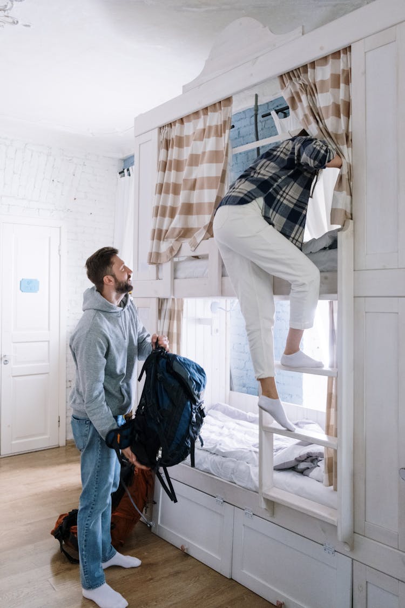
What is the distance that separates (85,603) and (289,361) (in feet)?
4.90

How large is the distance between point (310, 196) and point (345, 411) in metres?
0.93

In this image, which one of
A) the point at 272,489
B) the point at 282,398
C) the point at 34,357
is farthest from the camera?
the point at 34,357

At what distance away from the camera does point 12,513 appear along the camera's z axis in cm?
332

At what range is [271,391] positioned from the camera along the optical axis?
214 centimetres

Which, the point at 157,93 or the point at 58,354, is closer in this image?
the point at 157,93

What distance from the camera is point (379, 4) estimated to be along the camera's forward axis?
1.95 meters

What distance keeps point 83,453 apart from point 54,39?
242 centimetres

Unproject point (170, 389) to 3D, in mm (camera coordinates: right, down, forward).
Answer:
(-145, 395, 2242)

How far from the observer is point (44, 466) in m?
4.28

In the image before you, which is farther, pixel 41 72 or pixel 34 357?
pixel 34 357

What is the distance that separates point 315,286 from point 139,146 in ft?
5.83

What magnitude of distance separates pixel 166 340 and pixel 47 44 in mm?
2024

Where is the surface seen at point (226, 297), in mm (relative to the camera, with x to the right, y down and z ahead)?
(130, -35, 2627)

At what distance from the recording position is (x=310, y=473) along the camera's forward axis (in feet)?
7.73

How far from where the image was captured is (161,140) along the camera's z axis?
121 inches

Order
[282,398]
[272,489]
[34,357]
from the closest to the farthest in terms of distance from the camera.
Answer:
[272,489] → [282,398] → [34,357]

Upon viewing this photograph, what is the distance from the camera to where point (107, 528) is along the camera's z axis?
2545 mm

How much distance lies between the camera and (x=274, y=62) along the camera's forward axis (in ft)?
7.73

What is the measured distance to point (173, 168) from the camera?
2.91m

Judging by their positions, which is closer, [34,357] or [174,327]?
[174,327]

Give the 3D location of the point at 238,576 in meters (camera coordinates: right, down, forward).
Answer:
(0.18, 1.38, 2.47)

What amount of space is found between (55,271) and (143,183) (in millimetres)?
2020
